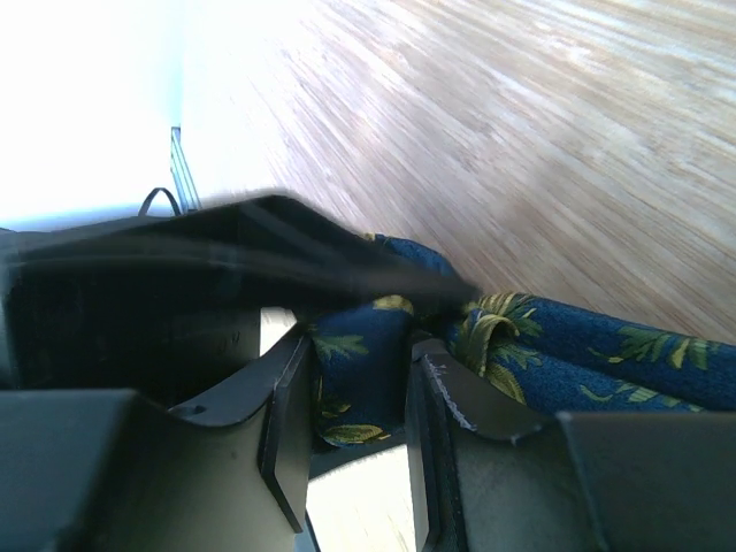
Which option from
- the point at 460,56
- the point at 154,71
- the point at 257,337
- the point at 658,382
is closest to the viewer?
the point at 658,382

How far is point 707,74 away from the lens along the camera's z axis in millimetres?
87

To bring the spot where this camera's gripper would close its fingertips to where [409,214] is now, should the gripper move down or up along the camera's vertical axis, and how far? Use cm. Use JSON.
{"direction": "up", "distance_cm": 4.2}

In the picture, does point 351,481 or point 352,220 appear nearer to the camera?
point 352,220

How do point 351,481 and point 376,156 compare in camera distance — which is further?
point 351,481

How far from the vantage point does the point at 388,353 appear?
12.3cm

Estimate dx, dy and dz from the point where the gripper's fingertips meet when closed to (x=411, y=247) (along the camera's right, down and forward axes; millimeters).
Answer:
(17, -28, 8)

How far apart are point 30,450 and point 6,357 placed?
0.233ft

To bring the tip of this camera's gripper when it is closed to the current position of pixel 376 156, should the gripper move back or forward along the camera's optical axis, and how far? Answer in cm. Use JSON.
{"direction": "forward", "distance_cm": 4.5}

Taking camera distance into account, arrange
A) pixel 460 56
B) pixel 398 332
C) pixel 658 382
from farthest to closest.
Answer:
pixel 460 56 → pixel 398 332 → pixel 658 382

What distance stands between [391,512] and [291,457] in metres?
0.131

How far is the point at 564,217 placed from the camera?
4.61 inches

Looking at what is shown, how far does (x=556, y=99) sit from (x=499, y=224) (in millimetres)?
38

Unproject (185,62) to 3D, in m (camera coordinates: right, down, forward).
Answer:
(-0.240, -0.277, 0.581)

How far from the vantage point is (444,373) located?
0.099 metres

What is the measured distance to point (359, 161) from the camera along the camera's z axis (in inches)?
8.17

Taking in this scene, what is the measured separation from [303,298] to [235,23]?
33.9 centimetres

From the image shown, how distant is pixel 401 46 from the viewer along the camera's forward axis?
6.79 inches

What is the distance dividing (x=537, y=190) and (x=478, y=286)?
37mm

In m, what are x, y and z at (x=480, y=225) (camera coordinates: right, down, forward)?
(0.035, -0.016, 0.144)

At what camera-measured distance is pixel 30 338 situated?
88 mm

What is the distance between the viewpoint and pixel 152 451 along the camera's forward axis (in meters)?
0.041

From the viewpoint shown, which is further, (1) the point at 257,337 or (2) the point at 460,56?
(1) the point at 257,337

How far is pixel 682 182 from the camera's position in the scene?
0.092 m

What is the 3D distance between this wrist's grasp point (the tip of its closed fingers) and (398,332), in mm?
28

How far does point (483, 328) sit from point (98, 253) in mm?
92

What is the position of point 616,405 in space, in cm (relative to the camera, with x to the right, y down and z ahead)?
(5.3, 2.8, 9.6)
